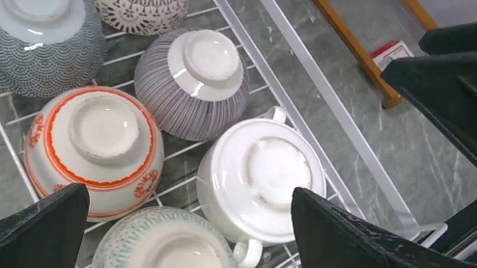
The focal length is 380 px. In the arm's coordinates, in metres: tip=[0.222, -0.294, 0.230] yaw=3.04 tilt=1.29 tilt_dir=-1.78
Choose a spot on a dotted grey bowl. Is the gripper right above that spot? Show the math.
Dotted grey bowl: pixel (35, 40)
Going straight down, the gripper lands at: (134, 244)
Gap right in the picture ≈ -0.086 m
Gap up in the picture ≈ 0.145 m
Picture right, in the arm's axes = (cos(yaw), sin(yaw)) = (cos(3.04), sin(3.04)) = (-0.995, 0.101)
Picture up, in the arm's axes = (-sin(yaw), cos(yaw)) = (-0.101, -0.995)
Move = gap right * picture right + gap up * picture up = -0.086 * (-0.995, 0.101) + 0.145 * (-0.101, -0.995) = (0.071, -0.153) m
Target = tip + move = (0.222, -0.294) + (0.071, -0.153) = (0.293, -0.447) m
Distance to move = sqrt(0.071^2 + (-0.153)^2) = 0.169 m
Lined up (within 0.02 m)? 0.169 >= 0.02, so no
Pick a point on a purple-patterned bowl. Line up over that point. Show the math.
Purple-patterned bowl: pixel (191, 77)
Going straight down, the gripper lands at: (134, 244)
Gap right in the picture ≈ 0.037 m
Gap up in the picture ≈ 0.136 m
Picture right, in the arm's axes = (cos(yaw), sin(yaw)) = (cos(3.04), sin(3.04)) = (-0.995, 0.101)
Picture up, in the arm's axes = (-sin(yaw), cos(yaw)) = (-0.101, -0.995)
Move = gap right * picture right + gap up * picture up = 0.037 * (-0.995, 0.101) + 0.136 * (-0.101, -0.995) = (-0.051, -0.132) m
Target = tip + move = (0.222, -0.294) + (-0.051, -0.132) = (0.171, -0.426) m
Distance to move = sqrt((-0.051)^2 + (-0.132)^2) = 0.142 m
Lined up already (within 0.02 m)? 0.142 >= 0.02, so no
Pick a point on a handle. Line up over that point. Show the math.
Handle: pixel (247, 253)
Going straight down, the gripper lands at: (134, 244)
Gap right in the picture ≈ 0.091 m
Gap up in the picture ≈ 0.000 m
Picture right, in the arm's axes = (cos(yaw), sin(yaw)) = (cos(3.04), sin(3.04)) = (-0.995, 0.101)
Picture up, in the arm's axes = (-sin(yaw), cos(yaw)) = (-0.101, -0.995)
Move = gap right * picture right + gap up * picture up = 0.091 * (-0.995, 0.101) + 0.000 * (-0.101, -0.995) = (-0.091, 0.009) m
Target = tip + move = (0.222, -0.294) + (-0.091, 0.009) = (0.131, -0.285) m
Distance to move = sqrt((-0.091)^2 + 0.009^2) = 0.091 m
Lined up already (within 0.02 m)? 0.091 >= 0.02, so no
